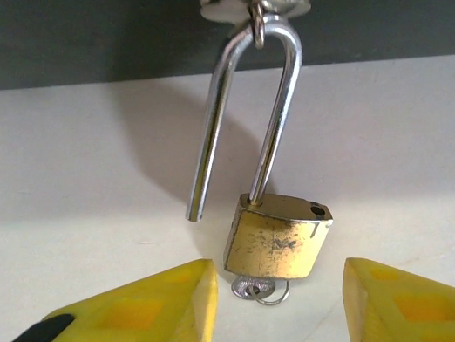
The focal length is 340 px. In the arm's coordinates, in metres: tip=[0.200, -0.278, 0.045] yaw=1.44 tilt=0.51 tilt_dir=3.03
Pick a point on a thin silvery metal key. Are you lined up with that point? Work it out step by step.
Thin silvery metal key: pixel (254, 288)
Spot straight below the gripper: (279, 261)
Offset right in the picture ≈ -0.009 m
Offset up in the picture ≈ -0.014 m
Picture right, in the arm's axes = (cos(yaw), sin(yaw)) = (cos(1.44), sin(1.44)) = (0.130, 0.991)
Picture up, in the arm's axes = (-sin(yaw), cos(yaw)) = (-0.991, 0.130)
Move = offset right × picture right + offset up × picture up = -0.009 × (0.130, 0.991) + (-0.014) × (-0.991, 0.130) = (0.013, -0.011) m
Goal = tip + move = (0.200, -0.278) + (0.013, -0.011) = (0.213, -0.289) m
Length of the move = √(0.013² + (-0.011)²) = 0.017 m
Lined up (within 0.02 m)? 0.017 < 0.02, so yes
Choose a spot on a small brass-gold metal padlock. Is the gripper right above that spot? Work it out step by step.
Small brass-gold metal padlock: pixel (277, 238)
Spot straight below the gripper: (279, 261)
Offset right in the picture ≈ 0.000 m
Offset up in the picture ≈ 0.008 m
Picture right, in the arm's axes = (cos(yaw), sin(yaw)) = (cos(1.44), sin(1.44)) = (0.130, 0.991)
Picture up, in the arm's axes = (-sin(yaw), cos(yaw)) = (-0.991, 0.130)
Move = offset right × picture right + offset up × picture up = 0.000 × (0.130, 0.991) + 0.008 × (-0.991, 0.130) = (-0.008, 0.001) m
Goal = tip + move = (0.200, -0.278) + (-0.008, 0.001) = (0.192, -0.277) m
Length of the move = √((-0.008)² + 0.001²) = 0.008 m
Lined up (within 0.02 m)? 0.008 < 0.02, so yes
